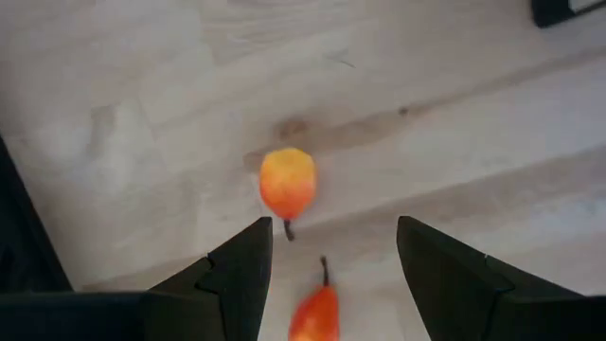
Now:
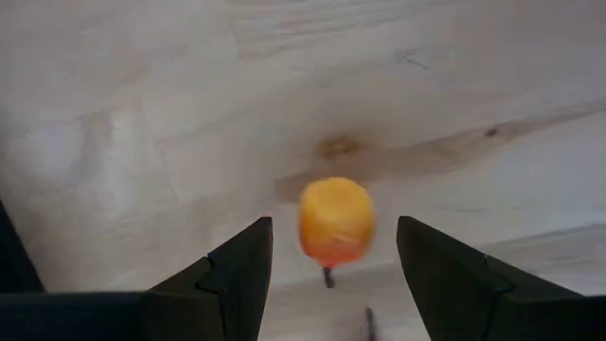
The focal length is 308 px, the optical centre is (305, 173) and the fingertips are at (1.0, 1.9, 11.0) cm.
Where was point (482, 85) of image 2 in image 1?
[393, 76]
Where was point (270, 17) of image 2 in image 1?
[235, 30]
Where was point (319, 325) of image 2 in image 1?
[284, 273]
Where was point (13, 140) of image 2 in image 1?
[32, 130]
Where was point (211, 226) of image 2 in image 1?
[196, 194]
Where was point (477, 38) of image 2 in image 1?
[388, 42]
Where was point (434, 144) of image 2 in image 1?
[362, 122]
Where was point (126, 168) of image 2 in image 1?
[127, 149]
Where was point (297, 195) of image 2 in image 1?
[260, 164]
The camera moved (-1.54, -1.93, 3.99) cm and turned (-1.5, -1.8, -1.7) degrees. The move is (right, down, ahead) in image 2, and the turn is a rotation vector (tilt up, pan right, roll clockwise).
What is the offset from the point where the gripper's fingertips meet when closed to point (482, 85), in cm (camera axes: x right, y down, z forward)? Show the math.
Match in image 1: (393, 76)
Lens distortion: small
Corrected for the turn = (393, 76) rotated by (1.5, 1.8, 1.7) degrees = (407, 69)
Parallax in x = 407 - 482 = -75 px
Pixels from centre = 407 - 305 = 102 px
Depth = (focal length · move right - pixels from centre · move ahead) / parallax = (308 · (-1.54) - 102 · 3.99) / (-75) = (-474.32 - 406.98) / (-75) = -881.3 / (-75) = 11.8 cm
Right of the camera = (x - centre x) · depth / focal length = (482 - 305) · 11.8 / 308 = 6.8 cm
Down from the camera = (y - centre y) · depth / focal length = (85 - 173) · 11.8 / 308 = -3.4 cm
From the fingertips = (right, down, depth) - fingertips = (6.8, -3.4, 11.8) - (1.0, 1.9, 11.0) = (5.8, -5.3, 0.8) cm
Would the fingertips close on that exact spot? no
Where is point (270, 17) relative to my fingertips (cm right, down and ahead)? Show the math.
Match in image 1: (235, 30)
Lens distortion: small
Corrected for the turn = (235, 30) rotated by (1.5, 1.8, 1.7) degrees = (249, 19)
Parallax in x = 249 - 270 = -21 px
Pixels from centre = 249 - 305 = -56 px
Depth = (focal length · move right - pixels from centre · move ahead) / parallax = (308 · (-1.54) - (-56) · 3.99) / (-21) = (-474.32 - (-223.44)) / (-21) = -250.88 / (-21) = 11.9 cm
Right of the camera = (x - centre x) · depth / focal length = (270 - 305) · 11.9 / 308 = -1.4 cm
Down from the camera = (y - centre y) · depth / focal length = (17 - 173) · 11.9 / 308 = -6.0 cm
From the fingertips = (right, down, depth) - fingertips = (-1.4, -6.0, 11.9) - (1.0, 1.9, 11.0) = (-2.4, -7.9, 0.9) cm
Would the fingertips close on that exact spot? no
